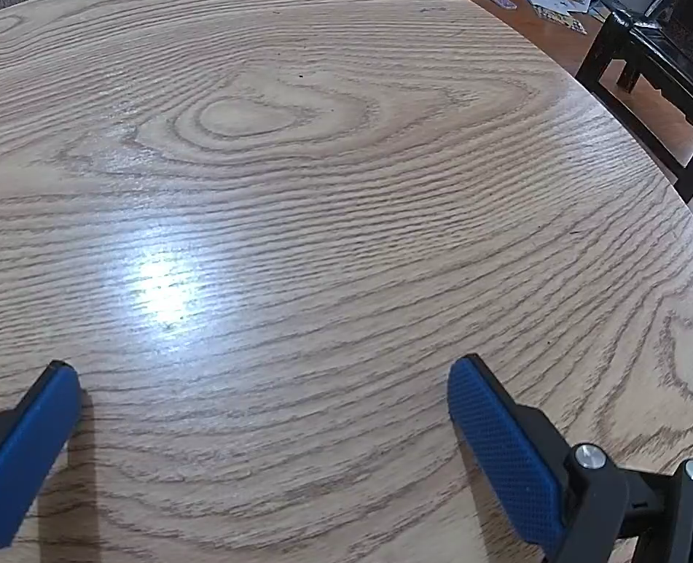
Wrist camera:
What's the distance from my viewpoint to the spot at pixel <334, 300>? Approximately 13.4 cm.
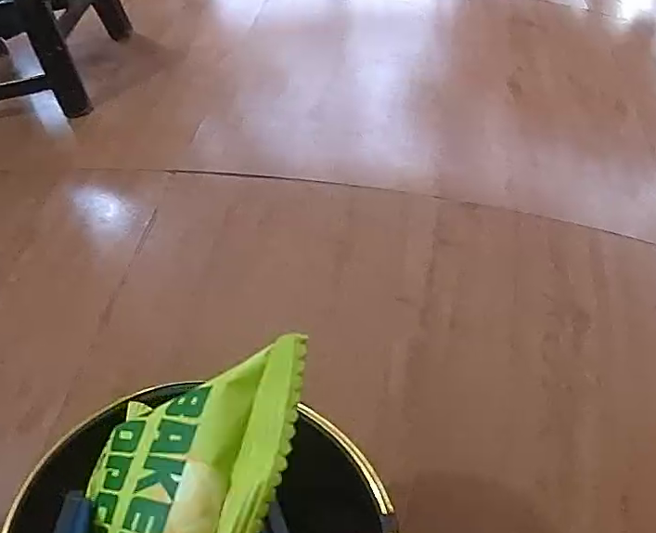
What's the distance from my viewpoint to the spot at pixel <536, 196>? Approximately 83.8 cm.
